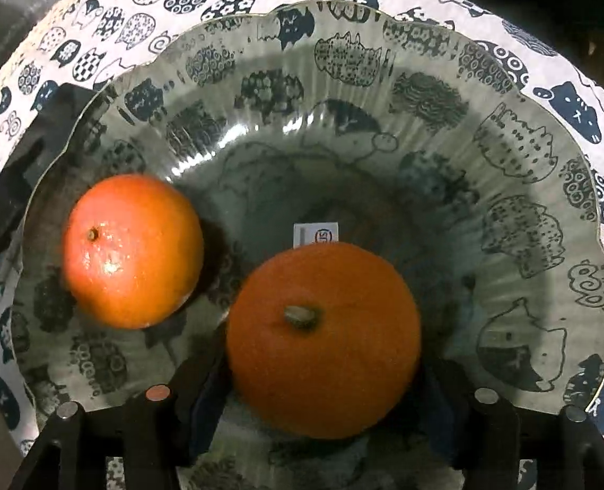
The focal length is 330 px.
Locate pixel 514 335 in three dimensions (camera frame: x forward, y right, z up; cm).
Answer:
(11.4, 9.0, -3.9)

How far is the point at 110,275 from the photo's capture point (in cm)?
10.4

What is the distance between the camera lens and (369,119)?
160mm

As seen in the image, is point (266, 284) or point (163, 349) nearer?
point (266, 284)

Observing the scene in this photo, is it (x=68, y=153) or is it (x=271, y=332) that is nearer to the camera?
(x=271, y=332)

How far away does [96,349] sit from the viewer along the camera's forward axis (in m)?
0.147

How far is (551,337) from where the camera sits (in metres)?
0.107

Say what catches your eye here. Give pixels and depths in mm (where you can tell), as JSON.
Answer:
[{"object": "smaller glossy orange", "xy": [132, 250], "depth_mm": 107}, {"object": "ribbed green glass bowl", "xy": [440, 118]}]

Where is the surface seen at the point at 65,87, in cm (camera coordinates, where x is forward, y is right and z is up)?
(19.9, -20.1, 13.2)

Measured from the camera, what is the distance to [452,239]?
13.7 centimetres

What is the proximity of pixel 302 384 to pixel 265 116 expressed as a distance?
14.3cm

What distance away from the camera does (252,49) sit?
17.0cm

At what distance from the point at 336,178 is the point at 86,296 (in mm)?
124

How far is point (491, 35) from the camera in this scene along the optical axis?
14.0cm

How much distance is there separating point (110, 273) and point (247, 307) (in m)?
0.056

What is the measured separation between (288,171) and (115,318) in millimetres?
106

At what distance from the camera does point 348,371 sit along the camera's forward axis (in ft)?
0.253
